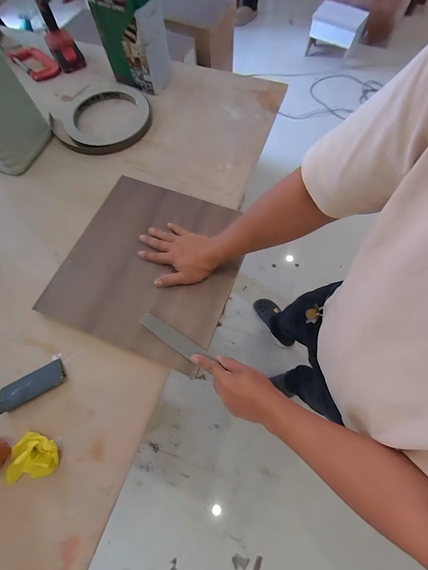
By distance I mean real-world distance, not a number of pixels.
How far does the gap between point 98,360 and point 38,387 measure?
0.351 feet

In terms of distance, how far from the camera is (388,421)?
0.273m

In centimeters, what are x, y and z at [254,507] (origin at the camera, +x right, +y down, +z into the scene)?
(16.0, 87.1, 101.7)

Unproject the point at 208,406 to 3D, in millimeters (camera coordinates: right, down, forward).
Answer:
(-27, 543, 1163)

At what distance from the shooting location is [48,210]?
2.027 feet

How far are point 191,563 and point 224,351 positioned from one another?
0.774m

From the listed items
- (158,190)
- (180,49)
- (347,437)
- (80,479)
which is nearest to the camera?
(347,437)

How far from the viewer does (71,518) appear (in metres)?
0.401

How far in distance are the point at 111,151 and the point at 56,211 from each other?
211 millimetres

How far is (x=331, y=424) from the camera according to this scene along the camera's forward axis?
13.44 inches

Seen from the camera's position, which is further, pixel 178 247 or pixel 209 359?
pixel 178 247

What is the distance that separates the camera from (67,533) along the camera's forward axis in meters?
0.395

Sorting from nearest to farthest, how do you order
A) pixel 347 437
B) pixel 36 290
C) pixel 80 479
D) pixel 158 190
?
pixel 347 437
pixel 80 479
pixel 36 290
pixel 158 190

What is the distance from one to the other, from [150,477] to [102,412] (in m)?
0.833

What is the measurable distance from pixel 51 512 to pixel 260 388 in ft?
1.234

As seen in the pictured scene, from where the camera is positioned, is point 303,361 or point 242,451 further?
point 303,361

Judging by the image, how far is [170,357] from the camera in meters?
0.471

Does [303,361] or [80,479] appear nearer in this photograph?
[80,479]

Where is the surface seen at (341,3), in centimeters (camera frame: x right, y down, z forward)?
(80.6, -178.1, 164.7)

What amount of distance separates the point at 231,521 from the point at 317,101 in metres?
2.412

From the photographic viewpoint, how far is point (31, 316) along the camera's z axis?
51.9cm

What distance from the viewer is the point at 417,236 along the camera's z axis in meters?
0.217

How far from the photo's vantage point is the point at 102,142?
678 millimetres
